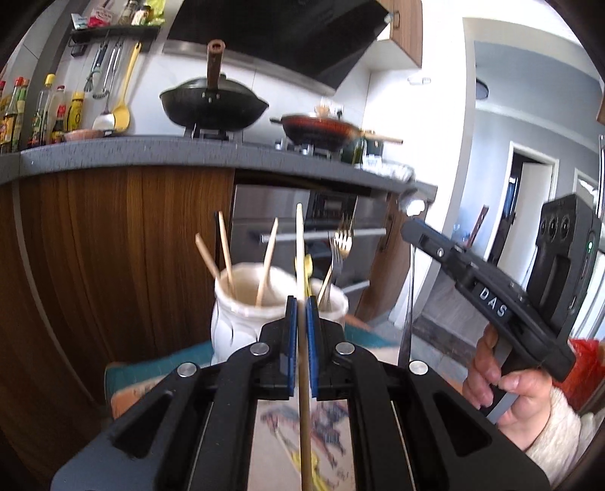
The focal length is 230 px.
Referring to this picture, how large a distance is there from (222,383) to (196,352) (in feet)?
0.926

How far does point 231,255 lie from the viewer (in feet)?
1.649

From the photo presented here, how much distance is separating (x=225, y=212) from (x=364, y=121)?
1274mm

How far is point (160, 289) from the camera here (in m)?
0.422

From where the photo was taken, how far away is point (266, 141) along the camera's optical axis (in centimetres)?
102.1

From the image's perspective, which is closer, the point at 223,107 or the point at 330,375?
the point at 330,375

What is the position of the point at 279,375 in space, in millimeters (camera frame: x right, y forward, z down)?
(-7, 70, 43)

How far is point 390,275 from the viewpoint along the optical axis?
3.512 feet

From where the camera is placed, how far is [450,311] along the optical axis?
1.574 meters

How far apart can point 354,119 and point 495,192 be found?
2.693 m

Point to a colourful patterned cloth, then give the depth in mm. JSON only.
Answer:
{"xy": [151, 374], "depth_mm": 222}

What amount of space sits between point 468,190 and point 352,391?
11.959 ft

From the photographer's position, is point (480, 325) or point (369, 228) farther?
point (480, 325)

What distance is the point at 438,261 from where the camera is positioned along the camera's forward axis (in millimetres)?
149

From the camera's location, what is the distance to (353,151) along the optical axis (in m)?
1.121

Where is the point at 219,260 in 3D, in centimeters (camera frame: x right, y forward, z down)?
(-17.0, 47.6, 2.6)

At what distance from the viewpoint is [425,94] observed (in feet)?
3.106

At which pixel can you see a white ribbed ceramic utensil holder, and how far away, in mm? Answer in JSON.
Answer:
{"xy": [235, 321], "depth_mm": 193}

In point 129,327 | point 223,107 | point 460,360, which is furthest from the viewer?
point 460,360
